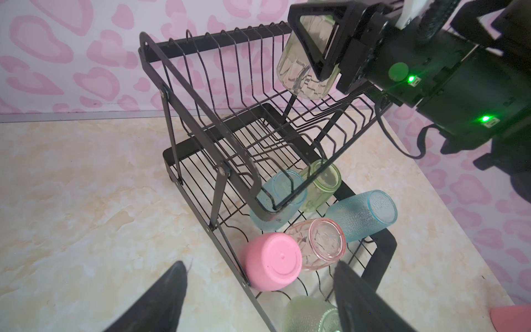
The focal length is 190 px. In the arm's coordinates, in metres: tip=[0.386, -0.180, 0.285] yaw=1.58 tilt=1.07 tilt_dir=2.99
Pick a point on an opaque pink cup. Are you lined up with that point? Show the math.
Opaque pink cup: at (273, 261)
Spot straight below the gripper: (215, 287)
Gap right in the picture ≈ 0.060 m
Gap up in the picture ≈ 0.023 m
Picture right, in the arm's axes = (cos(yaw), sin(yaw)) = (cos(1.58), sin(1.58)) = (-0.009, 1.000)
Picture up, in the arm's axes = (-sin(yaw), cos(yaw)) = (-1.000, -0.009)
Move = gap right × picture right + gap up × picture up = 0.060 × (-0.009, 1.000) + 0.023 × (-1.000, -0.009) = (-0.024, 0.060) m
Target = tip + move = (0.386, -0.180) + (-0.024, 0.060) = (0.362, -0.120) m
Distance to move = √((-0.024)² + 0.060²) = 0.065 m
Lined up (within 0.02 m)? 0.065 ≥ 0.02, so no
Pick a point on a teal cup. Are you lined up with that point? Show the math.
Teal cup: at (361, 213)
Spot straight below the gripper: (215, 287)
Gap right in the picture ≈ 0.227 m
Gap up in the picture ≈ 0.099 m
Picture right, in the arm's axes = (cos(yaw), sin(yaw)) = (cos(1.58), sin(1.58)) = (-0.009, 1.000)
Picture up, in the arm's axes = (-sin(yaw), cos(yaw)) = (-1.000, -0.009)
Move = gap right × picture right + gap up × picture up = 0.227 × (-0.009, 1.000) + 0.099 × (-1.000, -0.009) = (-0.101, 0.226) m
Target = tip + move = (0.386, -0.180) + (-0.101, 0.226) = (0.285, 0.046) m
Distance to move = √((-0.101)² + 0.226²) = 0.248 m
Lined up (within 0.02 m)? 0.248 ≥ 0.02, so no
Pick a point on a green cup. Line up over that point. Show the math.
Green cup: at (305, 72)
Spot straight below the gripper: (215, 287)
Gap right in the picture ≈ 0.069 m
Gap up in the picture ≈ 0.217 m
Picture right, in the arm's axes = (cos(yaw), sin(yaw)) = (cos(1.58), sin(1.58)) = (-0.009, 1.000)
Picture up, in the arm's axes = (-sin(yaw), cos(yaw)) = (-1.000, -0.009)
Move = gap right × picture right + gap up × picture up = 0.069 × (-0.009, 1.000) + 0.217 × (-1.000, -0.009) = (-0.218, 0.067) m
Target = tip + move = (0.386, -0.180) + (-0.218, 0.067) = (0.168, -0.113) m
Distance to move = √((-0.218)² + 0.067²) = 0.228 m
Already lined up (within 0.02 m)? 0.228 ≥ 0.02, so no
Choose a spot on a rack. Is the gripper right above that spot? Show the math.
Rack: at (383, 250)
Spot straight below the gripper: (215, 287)
Gap right in the picture ≈ 0.336 m
Gap up in the picture ≈ 0.060 m
Picture right, in the arm's axes = (cos(yaw), sin(yaw)) = (cos(1.58), sin(1.58)) = (-0.009, 1.000)
Picture up, in the arm's axes = (-sin(yaw), cos(yaw)) = (-1.000, -0.009)
Move = gap right × picture right + gap up × picture up = 0.336 × (-0.009, 1.000) + 0.060 × (-1.000, -0.009) = (-0.063, 0.335) m
Target = tip + move = (0.386, -0.180) + (-0.063, 0.335) = (0.323, 0.155) m
Distance to move = √((-0.063)² + 0.335²) = 0.341 m
Lined up (within 0.02 m)? 0.341 ≥ 0.02, so no
